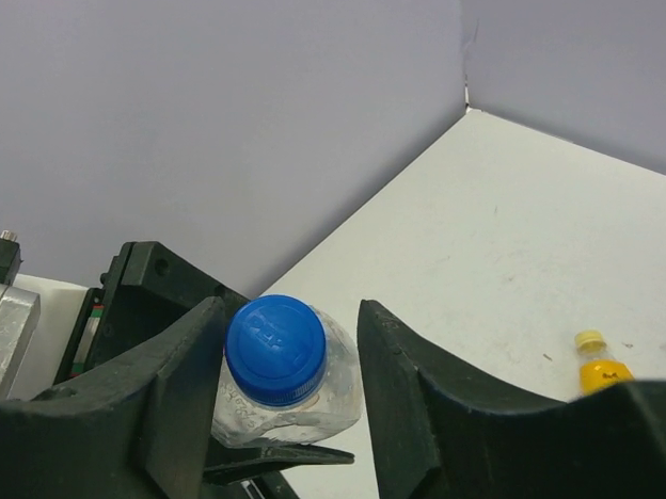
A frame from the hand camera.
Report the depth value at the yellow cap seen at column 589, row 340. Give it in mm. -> 576 mm.
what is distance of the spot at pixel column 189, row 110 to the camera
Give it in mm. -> 549 mm.
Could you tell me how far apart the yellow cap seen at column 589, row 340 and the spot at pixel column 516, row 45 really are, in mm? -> 477 mm.
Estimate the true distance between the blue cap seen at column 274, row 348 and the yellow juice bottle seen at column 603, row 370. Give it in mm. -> 526 mm.
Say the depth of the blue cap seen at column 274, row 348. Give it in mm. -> 128 mm.
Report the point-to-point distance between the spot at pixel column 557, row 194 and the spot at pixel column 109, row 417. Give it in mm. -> 803 mm.
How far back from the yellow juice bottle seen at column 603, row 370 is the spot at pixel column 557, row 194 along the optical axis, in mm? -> 220 mm.
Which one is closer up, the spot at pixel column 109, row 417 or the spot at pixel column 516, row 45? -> The spot at pixel column 109, row 417.
